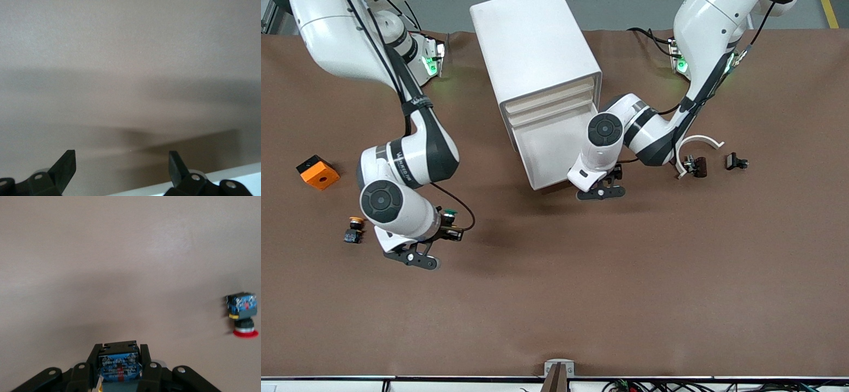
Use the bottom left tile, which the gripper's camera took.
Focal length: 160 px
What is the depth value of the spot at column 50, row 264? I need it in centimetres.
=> It's 27.0cm away.
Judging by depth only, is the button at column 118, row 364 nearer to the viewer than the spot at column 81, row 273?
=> yes
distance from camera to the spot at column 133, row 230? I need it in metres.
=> Around 0.264m.
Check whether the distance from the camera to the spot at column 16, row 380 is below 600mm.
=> yes
